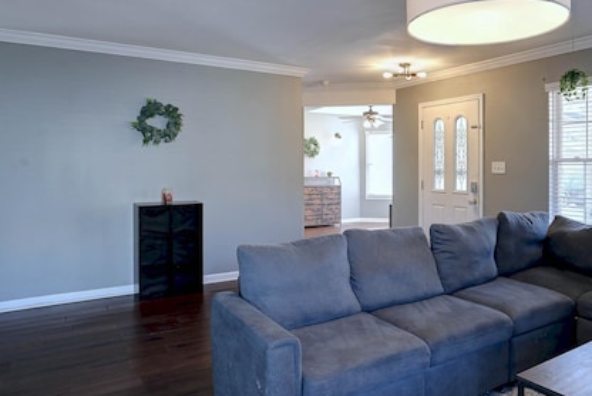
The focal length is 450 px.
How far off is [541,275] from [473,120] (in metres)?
2.59

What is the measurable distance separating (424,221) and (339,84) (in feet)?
8.13

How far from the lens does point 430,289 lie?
2.90 m

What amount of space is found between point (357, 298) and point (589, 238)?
199 centimetres

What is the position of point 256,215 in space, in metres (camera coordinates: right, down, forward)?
(-0.46, 0.20, 5.55)

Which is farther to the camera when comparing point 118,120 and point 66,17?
point 118,120

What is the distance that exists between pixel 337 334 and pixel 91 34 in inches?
145

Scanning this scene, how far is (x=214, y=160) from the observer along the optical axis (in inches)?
207

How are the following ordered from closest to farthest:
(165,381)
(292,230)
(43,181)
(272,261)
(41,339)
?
(272,261) < (165,381) < (41,339) < (43,181) < (292,230)

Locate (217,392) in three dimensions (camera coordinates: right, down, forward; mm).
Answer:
(-410, 1033, 2546)

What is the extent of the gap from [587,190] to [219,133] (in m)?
3.97

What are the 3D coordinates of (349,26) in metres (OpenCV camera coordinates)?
(0.47, -1.52, 3.79)

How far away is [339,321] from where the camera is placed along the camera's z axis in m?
2.53

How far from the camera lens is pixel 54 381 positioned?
3076 mm

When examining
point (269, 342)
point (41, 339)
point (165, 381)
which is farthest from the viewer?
point (41, 339)

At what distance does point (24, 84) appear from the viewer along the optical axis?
441 centimetres

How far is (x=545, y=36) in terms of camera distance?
392 cm

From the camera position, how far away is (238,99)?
5.32 m

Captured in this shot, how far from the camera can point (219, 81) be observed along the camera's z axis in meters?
5.20

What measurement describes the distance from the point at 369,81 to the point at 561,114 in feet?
9.30

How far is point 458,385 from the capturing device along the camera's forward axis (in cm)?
240

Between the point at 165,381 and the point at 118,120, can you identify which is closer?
the point at 165,381

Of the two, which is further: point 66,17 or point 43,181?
point 43,181
